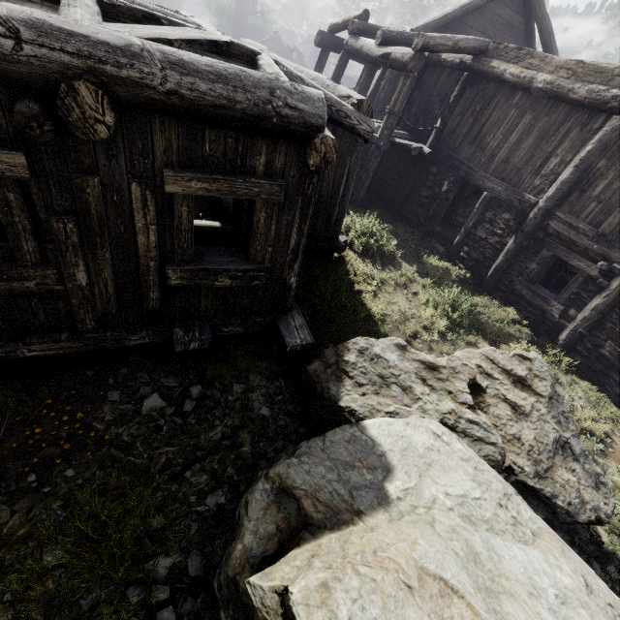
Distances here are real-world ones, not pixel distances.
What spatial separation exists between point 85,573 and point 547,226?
1048 centimetres

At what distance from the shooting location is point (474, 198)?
728 inches

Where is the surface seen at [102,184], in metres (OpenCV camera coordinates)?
(-2.01, -1.21, 2.99)

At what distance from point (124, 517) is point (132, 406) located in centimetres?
123

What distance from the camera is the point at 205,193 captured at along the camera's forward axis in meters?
3.35

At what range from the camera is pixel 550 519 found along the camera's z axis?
3791mm

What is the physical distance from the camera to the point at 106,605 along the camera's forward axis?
2.45 m

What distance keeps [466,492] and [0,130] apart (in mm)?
5127

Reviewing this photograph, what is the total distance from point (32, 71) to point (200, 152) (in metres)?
1.29

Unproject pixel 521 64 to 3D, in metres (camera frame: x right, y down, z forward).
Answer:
(5.79, -6.72, 8.48)

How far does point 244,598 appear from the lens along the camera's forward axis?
2180mm

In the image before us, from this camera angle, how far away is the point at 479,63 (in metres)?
9.35

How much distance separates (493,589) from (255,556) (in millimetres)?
1678

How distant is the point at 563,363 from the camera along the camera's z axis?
740 cm

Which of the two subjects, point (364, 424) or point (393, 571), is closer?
point (393, 571)

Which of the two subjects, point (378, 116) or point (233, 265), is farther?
point (378, 116)

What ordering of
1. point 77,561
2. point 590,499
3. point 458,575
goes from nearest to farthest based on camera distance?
point 458,575
point 77,561
point 590,499

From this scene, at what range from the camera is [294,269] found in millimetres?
4613

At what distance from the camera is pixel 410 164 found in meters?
12.0

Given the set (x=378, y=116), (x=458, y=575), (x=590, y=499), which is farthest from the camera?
(x=378, y=116)

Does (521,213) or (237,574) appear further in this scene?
(521,213)

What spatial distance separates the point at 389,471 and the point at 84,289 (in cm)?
382

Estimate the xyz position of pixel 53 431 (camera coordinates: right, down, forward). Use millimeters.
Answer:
(-2791, 1324, 3377)
